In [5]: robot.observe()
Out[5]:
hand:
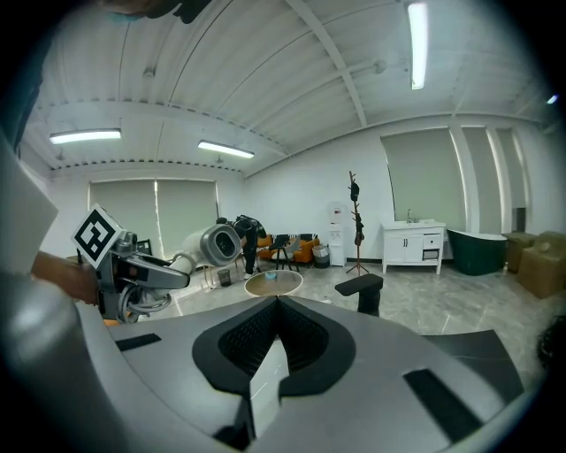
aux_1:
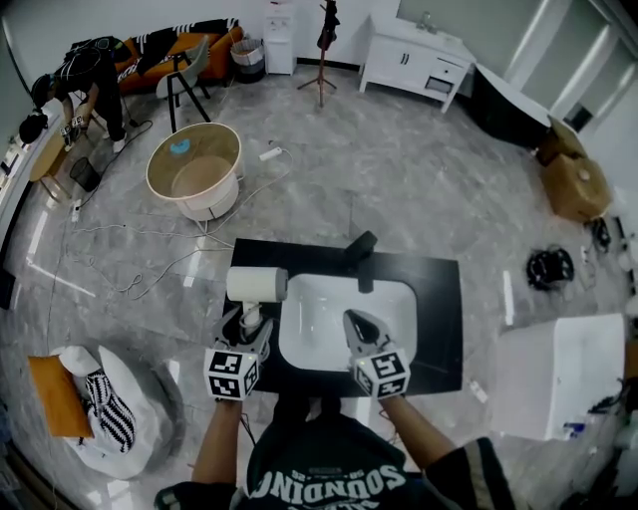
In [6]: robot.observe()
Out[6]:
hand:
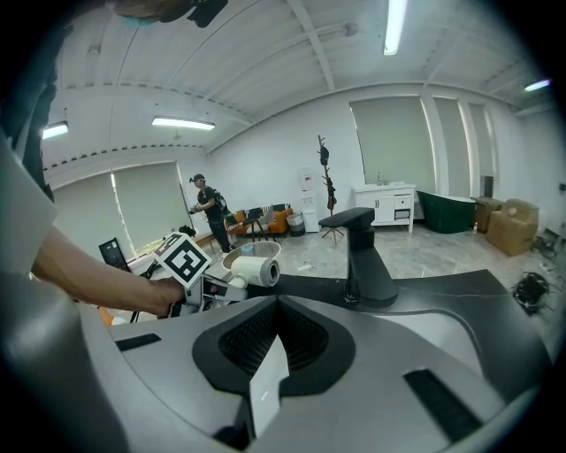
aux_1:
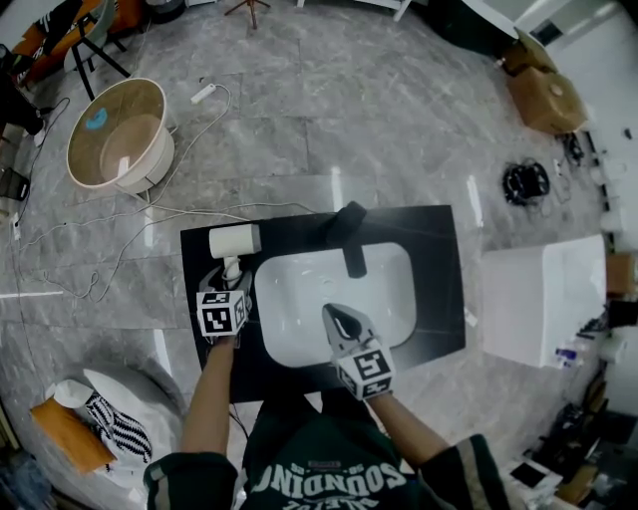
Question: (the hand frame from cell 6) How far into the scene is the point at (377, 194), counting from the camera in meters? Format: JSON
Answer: {"value_m": 1.77}

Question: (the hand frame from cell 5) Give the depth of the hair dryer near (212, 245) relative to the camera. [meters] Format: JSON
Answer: {"value_m": 0.19}

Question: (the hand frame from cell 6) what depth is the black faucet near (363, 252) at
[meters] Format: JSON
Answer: {"value_m": 0.19}

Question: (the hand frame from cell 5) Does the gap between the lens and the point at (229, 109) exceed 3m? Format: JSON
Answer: {"value": false}

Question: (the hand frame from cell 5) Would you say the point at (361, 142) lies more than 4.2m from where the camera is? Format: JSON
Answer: {"value": false}

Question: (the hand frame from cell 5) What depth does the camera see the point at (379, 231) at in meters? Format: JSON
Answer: {"value_m": 2.14}

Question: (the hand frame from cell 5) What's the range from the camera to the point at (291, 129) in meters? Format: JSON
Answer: {"value_m": 2.22}

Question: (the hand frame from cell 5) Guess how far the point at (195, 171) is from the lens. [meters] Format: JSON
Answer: {"value_m": 2.98}

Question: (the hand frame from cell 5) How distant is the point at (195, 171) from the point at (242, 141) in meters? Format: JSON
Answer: {"value_m": 1.65}

